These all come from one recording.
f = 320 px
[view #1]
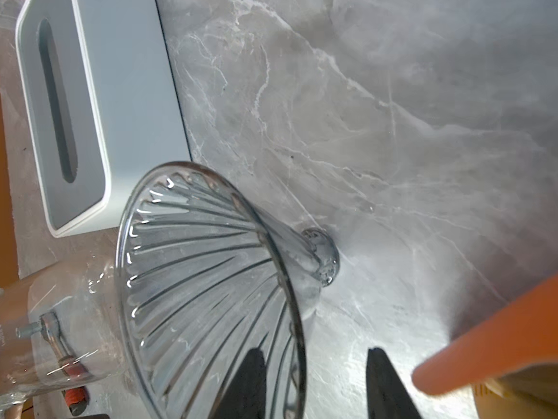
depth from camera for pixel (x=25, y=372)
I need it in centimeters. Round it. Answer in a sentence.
The distance between the lens and pixel (x=25, y=372) is 28 cm.

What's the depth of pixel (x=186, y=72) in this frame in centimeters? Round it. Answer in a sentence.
Pixel (x=186, y=72) is at a depth of 25 cm.

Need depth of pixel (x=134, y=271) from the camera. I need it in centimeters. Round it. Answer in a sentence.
In camera coordinates, pixel (x=134, y=271) has a depth of 16 cm.

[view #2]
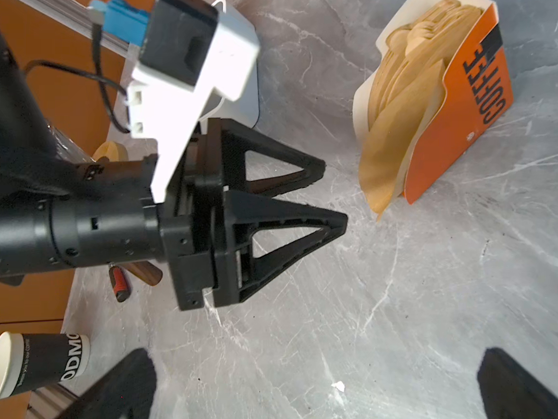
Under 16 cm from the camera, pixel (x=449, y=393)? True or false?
False.

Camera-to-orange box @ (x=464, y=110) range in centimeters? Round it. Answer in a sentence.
The camera's distance to the orange box @ (x=464, y=110) comes out to 21 cm.

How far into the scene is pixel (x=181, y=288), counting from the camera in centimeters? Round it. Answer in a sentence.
The depth of pixel (x=181, y=288) is 18 cm.

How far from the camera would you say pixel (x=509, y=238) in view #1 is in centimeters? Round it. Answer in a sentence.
Looking through the camera, pixel (x=509, y=238) in view #1 is about 12 cm away.

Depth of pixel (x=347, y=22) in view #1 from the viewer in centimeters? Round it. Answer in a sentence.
Pixel (x=347, y=22) in view #1 lies at roughly 16 cm from the camera.

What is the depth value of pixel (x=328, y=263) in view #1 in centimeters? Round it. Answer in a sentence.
The camera sees pixel (x=328, y=263) in view #1 at a depth of 18 cm.

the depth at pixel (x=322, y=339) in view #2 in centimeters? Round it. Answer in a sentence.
Along the camera's viewing axis, pixel (x=322, y=339) in view #2 is 32 cm out.

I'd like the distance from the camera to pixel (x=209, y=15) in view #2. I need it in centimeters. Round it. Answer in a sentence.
The camera's distance to pixel (x=209, y=15) in view #2 comes out to 13 cm.

